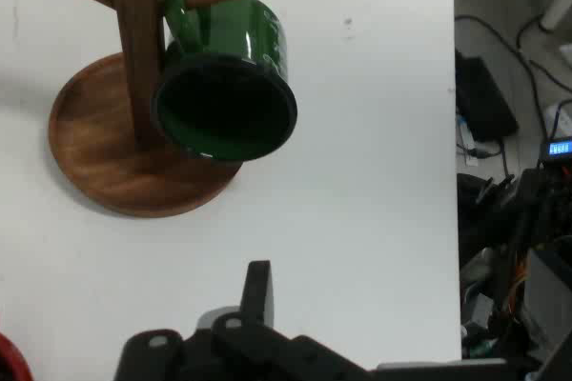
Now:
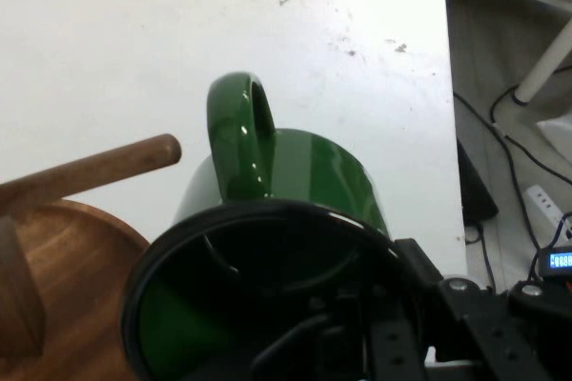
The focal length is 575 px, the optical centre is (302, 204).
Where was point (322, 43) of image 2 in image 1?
out of view
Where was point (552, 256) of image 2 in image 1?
[552, 145]
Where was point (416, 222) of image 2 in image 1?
[418, 79]
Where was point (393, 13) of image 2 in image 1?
out of view
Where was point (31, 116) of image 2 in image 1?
out of view
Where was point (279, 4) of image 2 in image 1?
out of view
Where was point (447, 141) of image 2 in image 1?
[446, 23]
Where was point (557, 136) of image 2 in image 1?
out of view
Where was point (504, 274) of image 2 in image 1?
hidden
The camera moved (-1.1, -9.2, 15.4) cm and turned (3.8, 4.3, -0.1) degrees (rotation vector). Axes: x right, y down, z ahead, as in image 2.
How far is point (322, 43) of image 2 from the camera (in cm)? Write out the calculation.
Match in image 1: out of view, so can't triangulate
Depth by eye ≈ 45.5 cm
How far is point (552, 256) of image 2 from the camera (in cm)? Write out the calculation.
Match in image 1: (552, 145)
Lens distortion: small
With the camera's turn undone = (552, 145) rotated by (-3.8, -4.3, 0.1) degrees = (501, 185)
Disparity in y = 185 - 256 = -71 px
Pixels from centre = 185 - 204 = -19 px
Depth = (focal length · move down - pixels from centre · move ahead) / disparity = (575 · (-9.2) - (-19) · 15.4) / (-71) = (-5290 - (-292.6)) / (-71) = -4997.4 / (-71) = 70.4 cm
